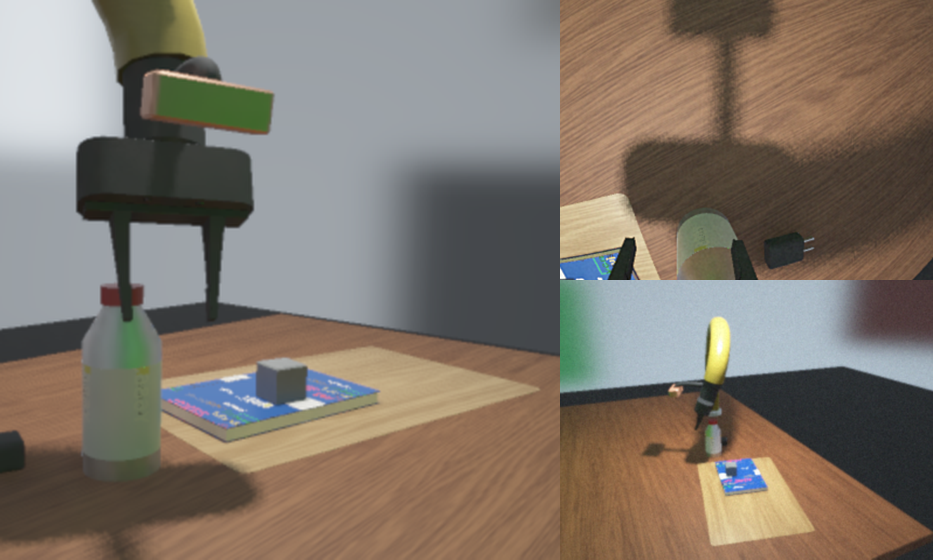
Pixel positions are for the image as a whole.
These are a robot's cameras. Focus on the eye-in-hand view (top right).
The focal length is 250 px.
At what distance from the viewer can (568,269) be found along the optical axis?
0.609ft

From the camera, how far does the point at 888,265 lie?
0.327 metres

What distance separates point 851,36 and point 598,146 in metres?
0.305

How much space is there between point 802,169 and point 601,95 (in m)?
0.215

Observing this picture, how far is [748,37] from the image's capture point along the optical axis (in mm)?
230

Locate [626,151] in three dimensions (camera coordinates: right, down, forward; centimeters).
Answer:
(-11.0, 1.1, 20.8)

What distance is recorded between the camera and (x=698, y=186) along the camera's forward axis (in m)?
0.229

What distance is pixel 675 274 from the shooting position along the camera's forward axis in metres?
0.231

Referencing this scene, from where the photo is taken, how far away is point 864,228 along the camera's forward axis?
29.6 cm

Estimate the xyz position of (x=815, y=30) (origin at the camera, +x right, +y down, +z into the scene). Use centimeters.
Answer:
(8.1, -11.9, 25.0)

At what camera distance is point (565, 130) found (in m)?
0.188

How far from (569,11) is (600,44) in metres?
0.057

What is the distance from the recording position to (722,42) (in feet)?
0.733

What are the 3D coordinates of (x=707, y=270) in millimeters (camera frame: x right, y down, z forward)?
(-21, 81, 136)

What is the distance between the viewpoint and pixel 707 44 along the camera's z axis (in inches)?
8.65
